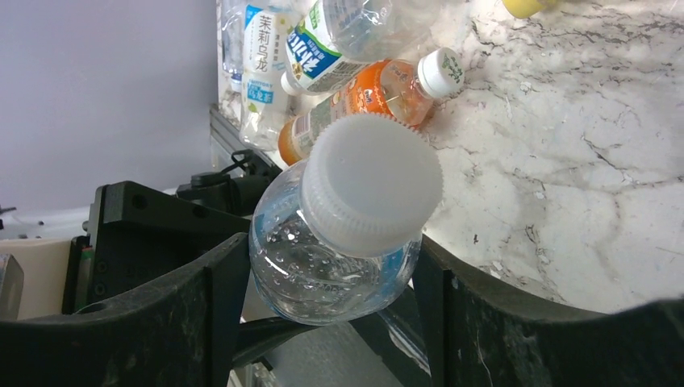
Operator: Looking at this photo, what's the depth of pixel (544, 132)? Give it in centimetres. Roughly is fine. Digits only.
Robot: 23
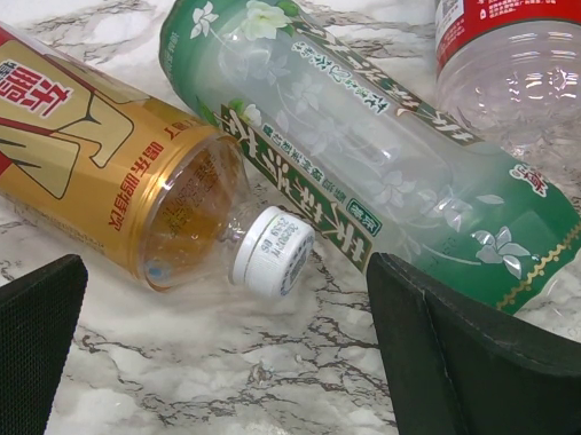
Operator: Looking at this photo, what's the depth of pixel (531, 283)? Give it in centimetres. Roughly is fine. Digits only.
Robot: 14
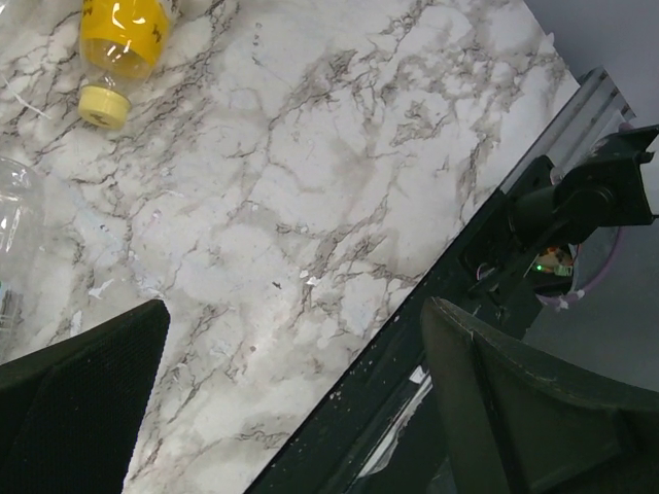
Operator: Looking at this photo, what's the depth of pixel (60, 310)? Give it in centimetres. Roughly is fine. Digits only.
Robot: 28
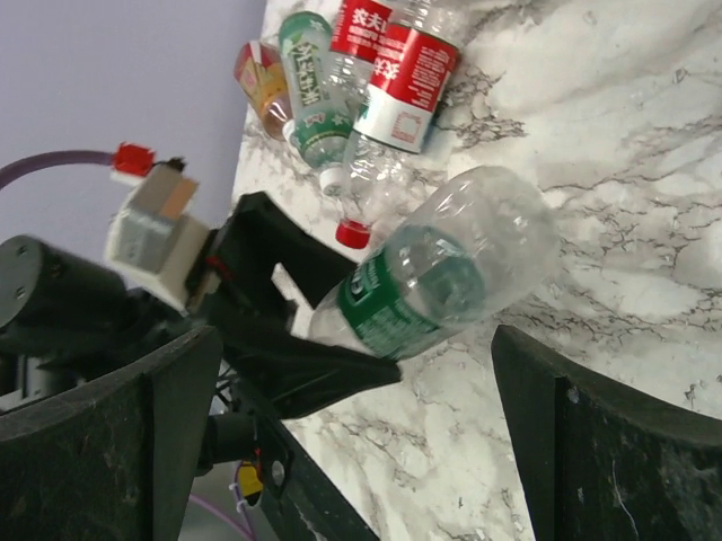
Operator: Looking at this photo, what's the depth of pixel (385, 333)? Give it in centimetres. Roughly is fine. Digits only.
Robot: 27
